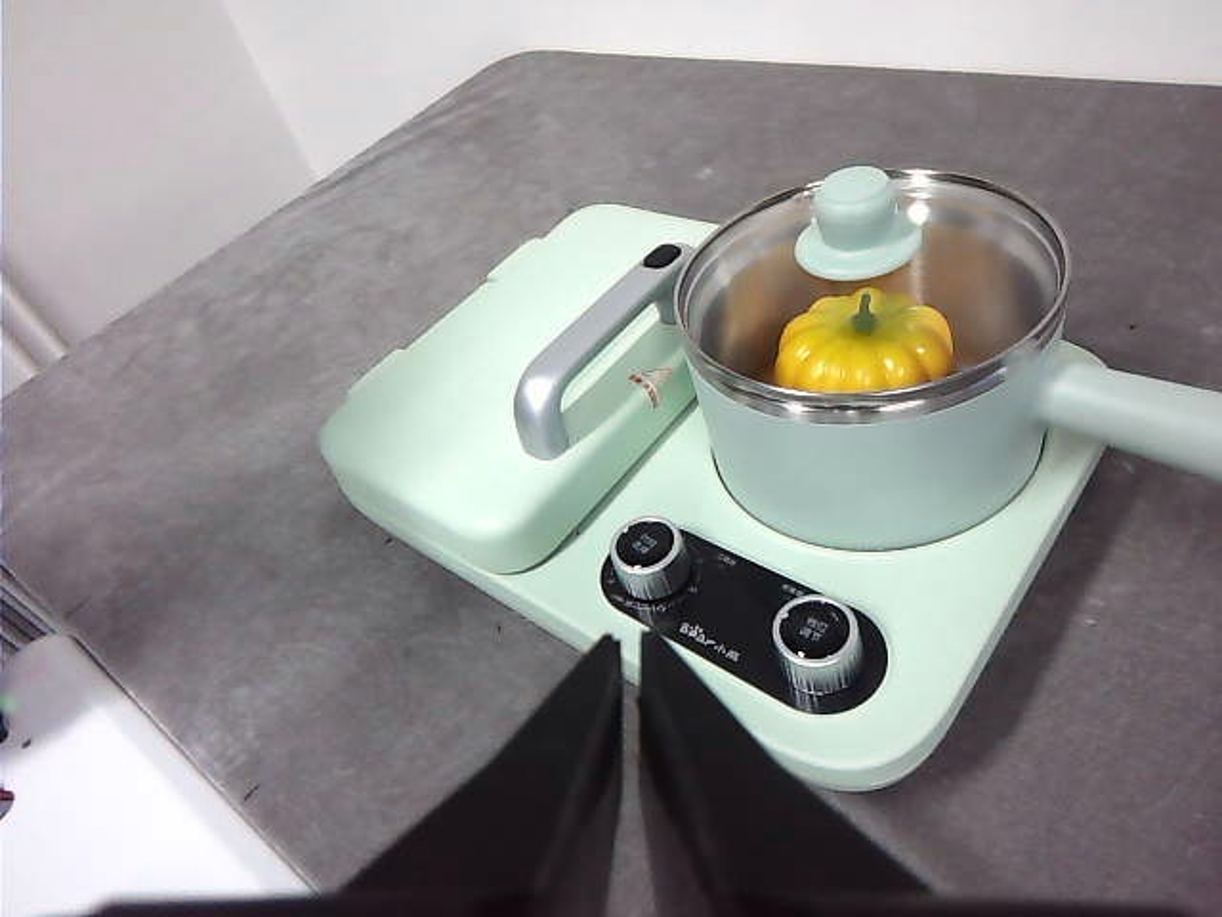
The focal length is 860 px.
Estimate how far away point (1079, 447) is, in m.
0.383
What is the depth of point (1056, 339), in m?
0.329
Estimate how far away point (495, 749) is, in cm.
41.5
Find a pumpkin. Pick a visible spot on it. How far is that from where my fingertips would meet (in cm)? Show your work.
Where the fingertips would meet: at (633, 662), depth ≈ 12.3 cm
Pumpkin: at (863, 344), depth ≈ 38.9 cm
Forward = object depth - fingertip depth = 38.9 - 12.3 = 26.6 cm
Right of the fingertips ≈ 10.6 cm
Down from the fingertips ≈ -8.0 cm
Straight-line distance = √(forward² + right² + down²) = √(26.6² + 10.6² + (-8.0)²) = 29.7 cm
